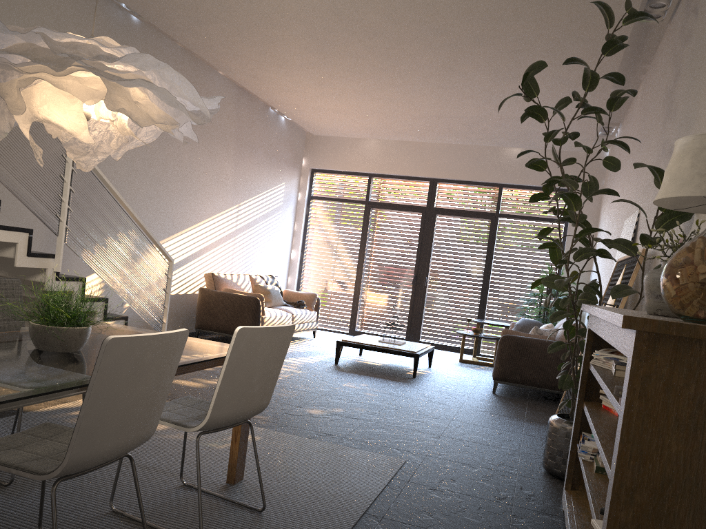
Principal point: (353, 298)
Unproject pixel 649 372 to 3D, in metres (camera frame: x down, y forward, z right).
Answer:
(0.22, 1.80, 0.88)

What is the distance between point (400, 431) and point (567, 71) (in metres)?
3.98

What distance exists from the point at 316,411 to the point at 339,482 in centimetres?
162

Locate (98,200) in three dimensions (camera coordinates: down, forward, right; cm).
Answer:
(-79, 493, -206)

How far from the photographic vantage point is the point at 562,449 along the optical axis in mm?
3975

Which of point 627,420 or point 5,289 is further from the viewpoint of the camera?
point 5,289

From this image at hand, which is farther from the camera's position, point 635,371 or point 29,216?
point 29,216

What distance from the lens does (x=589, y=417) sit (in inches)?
122

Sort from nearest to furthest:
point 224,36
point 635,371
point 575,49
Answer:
point 635,371
point 575,49
point 224,36

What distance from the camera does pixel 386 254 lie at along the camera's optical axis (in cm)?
1084

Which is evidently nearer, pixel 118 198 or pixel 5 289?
pixel 5 289

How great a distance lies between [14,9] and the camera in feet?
16.5

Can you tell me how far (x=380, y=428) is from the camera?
474cm

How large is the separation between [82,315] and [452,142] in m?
8.25

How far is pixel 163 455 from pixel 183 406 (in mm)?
767

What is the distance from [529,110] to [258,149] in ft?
18.4

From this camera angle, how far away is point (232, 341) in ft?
7.97

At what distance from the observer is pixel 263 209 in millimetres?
9870

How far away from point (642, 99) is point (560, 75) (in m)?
0.84

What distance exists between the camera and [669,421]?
1.79 meters

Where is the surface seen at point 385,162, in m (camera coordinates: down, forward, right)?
(-2.36, 10.65, 0.57)

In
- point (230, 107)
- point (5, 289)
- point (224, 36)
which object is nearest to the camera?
point (5, 289)

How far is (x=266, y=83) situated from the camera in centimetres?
788
